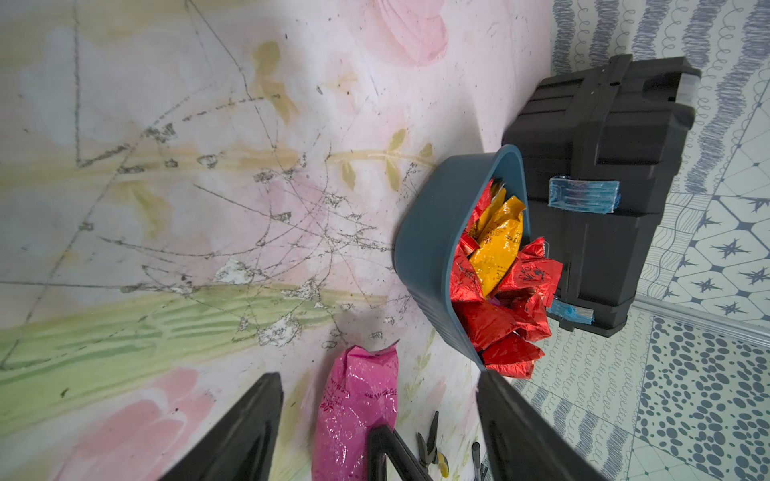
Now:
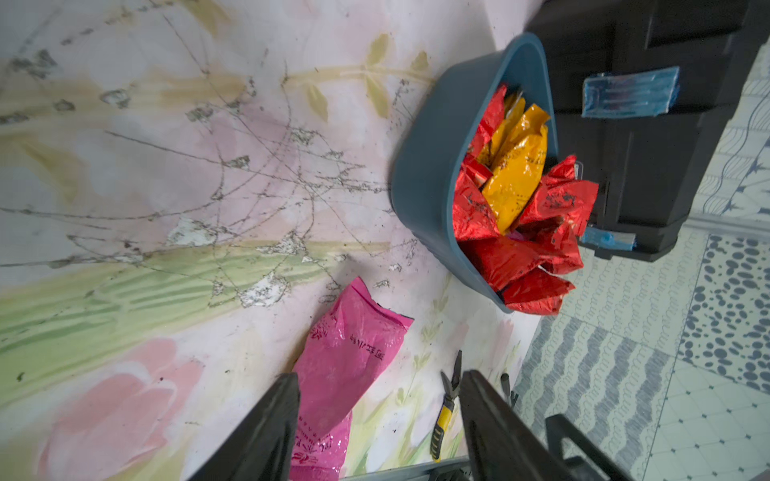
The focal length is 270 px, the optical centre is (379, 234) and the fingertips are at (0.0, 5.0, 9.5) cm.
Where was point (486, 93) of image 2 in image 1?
[480, 186]
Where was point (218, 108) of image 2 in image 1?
[277, 173]
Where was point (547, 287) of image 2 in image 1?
[522, 352]
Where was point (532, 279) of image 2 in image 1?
[508, 343]
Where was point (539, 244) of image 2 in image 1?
[514, 311]
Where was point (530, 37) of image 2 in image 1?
[512, 147]
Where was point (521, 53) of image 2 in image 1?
[506, 158]
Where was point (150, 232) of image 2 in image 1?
[203, 268]
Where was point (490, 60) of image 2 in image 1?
[483, 160]
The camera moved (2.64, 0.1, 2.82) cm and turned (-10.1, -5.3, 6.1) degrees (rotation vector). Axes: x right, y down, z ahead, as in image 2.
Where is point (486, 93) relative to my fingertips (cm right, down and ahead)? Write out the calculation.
Same point in image 1: (480, 186)
Lens distortion: small, but non-square pixels can throw off triangulation
Depth by eye ≈ 16.8 cm
Right of the camera ≈ 6.6 cm
Down from the camera ≈ -8.2 cm
From the fingertips = (right, down, depth) − fingertips = (6.6, -8.2, 16.8) − (0.0, 5.0, 9.5) = (6.6, -13.2, 7.3) cm
Between the fingers? no
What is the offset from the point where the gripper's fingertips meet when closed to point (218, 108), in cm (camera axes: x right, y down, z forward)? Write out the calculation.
Same point in image 1: (277, 173)
Lens distortion: small
Without the rotation = (277, 173) rotated by (10.1, 5.3, -6.1) degrees = (292, 134)
Disparity in x = 292 − 218 = 74 px
Pixels from centre = 292 − 379 = -87 px
Depth = (focal length × move right − pixels from centre × move ahead) / disparity = (270 × 2.64 − (-87) × 2.82) / 74 = (712.8 − (-245.34)) / 74 = 958.14 / 74 = 12.9 cm
Right of the camera ≈ -7.7 cm
Down from the camera ≈ -5.6 cm
From the fingertips = (right, down, depth) − fingertips = (-7.7, -5.6, 12.9) − (0.0, 5.0, 9.5) = (-7.7, -10.6, 3.4) cm
Between the fingers? no
